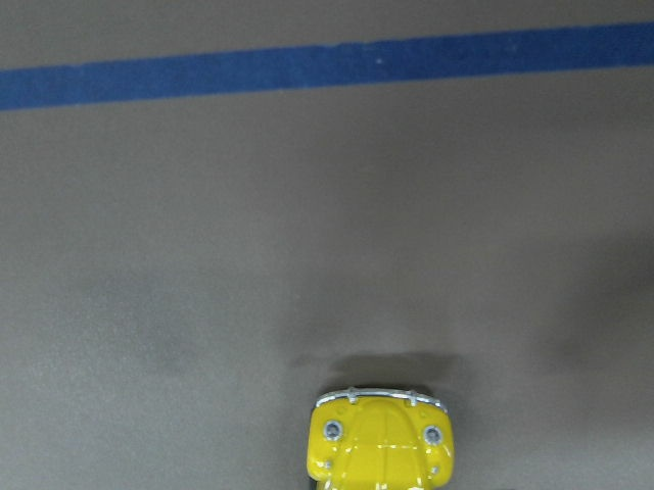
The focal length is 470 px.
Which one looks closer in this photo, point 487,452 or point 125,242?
point 125,242

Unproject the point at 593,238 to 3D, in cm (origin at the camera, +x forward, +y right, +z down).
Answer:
(14.1, 7.9, -0.3)

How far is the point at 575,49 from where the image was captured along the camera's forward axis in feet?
0.39

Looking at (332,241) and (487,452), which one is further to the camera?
(487,452)

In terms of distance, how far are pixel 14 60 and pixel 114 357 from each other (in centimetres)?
9.7

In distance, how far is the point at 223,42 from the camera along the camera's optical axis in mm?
120

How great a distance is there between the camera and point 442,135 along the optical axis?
0.13 metres

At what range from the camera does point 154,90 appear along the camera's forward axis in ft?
0.41

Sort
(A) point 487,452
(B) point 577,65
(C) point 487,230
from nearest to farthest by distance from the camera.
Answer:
(B) point 577,65, (C) point 487,230, (A) point 487,452

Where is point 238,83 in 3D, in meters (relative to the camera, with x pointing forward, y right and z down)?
(0.124, -0.023, -0.043)

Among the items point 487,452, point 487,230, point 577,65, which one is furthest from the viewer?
point 487,452

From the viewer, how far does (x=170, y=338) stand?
6.30 inches

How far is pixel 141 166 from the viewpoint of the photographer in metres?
0.14

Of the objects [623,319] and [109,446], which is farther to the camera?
[109,446]

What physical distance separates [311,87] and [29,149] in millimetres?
81

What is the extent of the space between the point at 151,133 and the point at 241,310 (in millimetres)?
61

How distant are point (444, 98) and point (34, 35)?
10.6 cm

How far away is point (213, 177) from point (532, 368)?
0.402 ft

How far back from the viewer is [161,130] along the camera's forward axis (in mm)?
130

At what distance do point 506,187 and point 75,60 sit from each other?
121 millimetres

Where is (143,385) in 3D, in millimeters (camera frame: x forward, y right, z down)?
(169, -65, 49)

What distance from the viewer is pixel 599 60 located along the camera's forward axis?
12.0 centimetres

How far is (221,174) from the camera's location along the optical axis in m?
0.14
